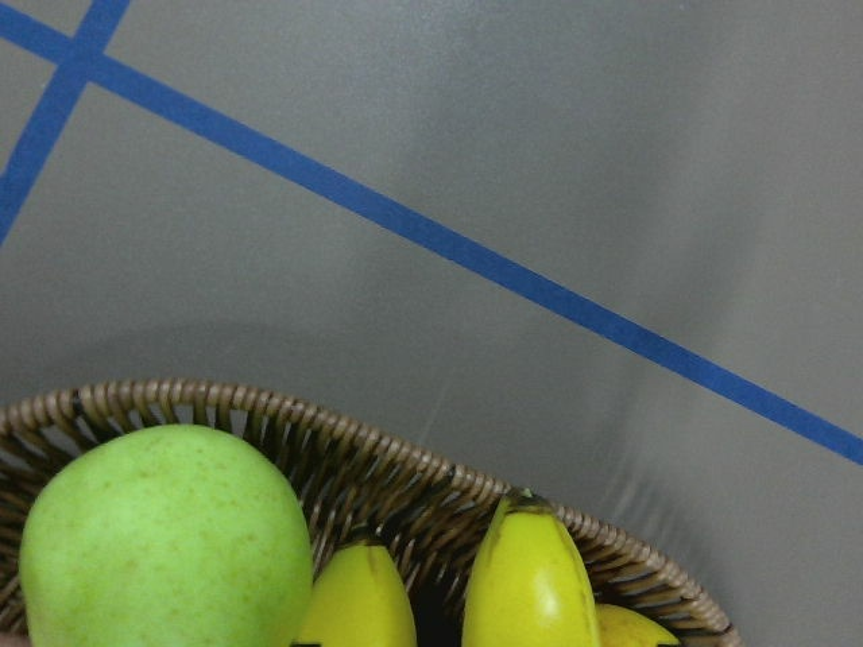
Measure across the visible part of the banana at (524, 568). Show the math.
Actual size ≈ 2.8 cm
Endpoints: (471, 568), (584, 568)
Size in the image = 584 - 471 = 113 px
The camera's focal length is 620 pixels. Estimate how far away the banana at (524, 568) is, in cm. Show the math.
Depth = focal length * actual size / size in the image = 620 * 2.8 / 113 = 15.4 cm
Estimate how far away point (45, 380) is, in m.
0.199
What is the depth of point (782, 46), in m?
0.247
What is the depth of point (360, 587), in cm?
16.7
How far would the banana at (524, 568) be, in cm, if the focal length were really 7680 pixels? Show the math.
Depth = focal length * actual size / size in the image = 7680 * 2.8 / 113 = 190.3 cm
